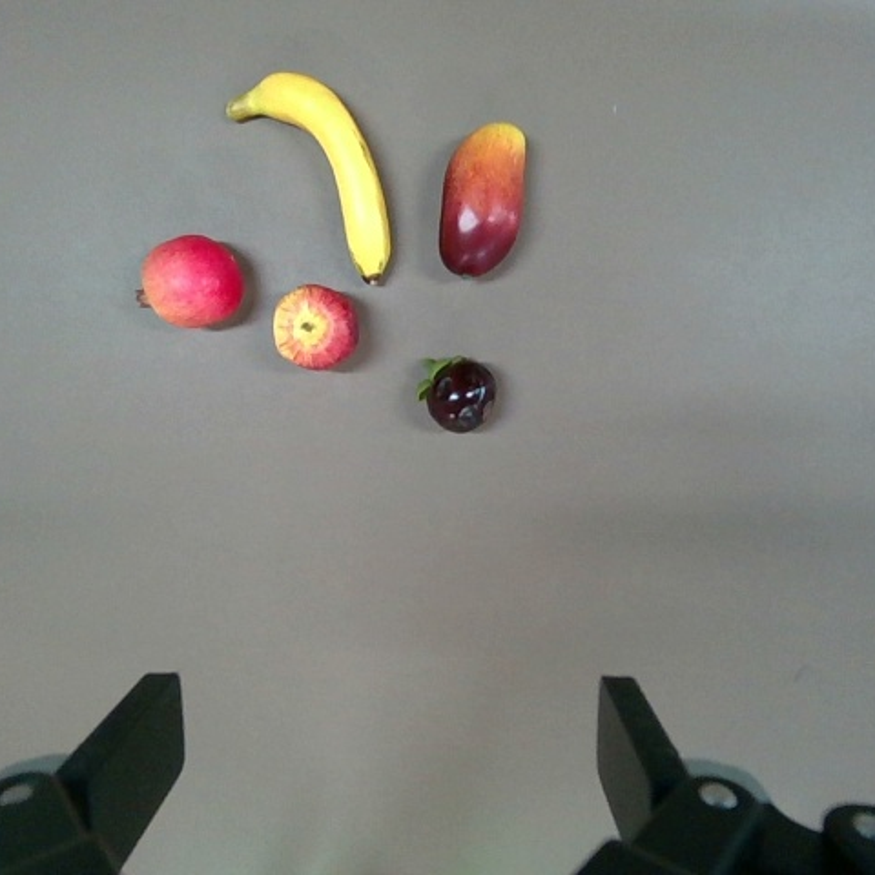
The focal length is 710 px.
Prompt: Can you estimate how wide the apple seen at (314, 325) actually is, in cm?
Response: 6.5 cm

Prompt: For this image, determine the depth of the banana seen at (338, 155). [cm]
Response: 56.2 cm

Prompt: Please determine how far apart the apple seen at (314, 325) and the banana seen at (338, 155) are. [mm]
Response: 138 mm

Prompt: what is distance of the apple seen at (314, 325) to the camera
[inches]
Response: 22.0 in

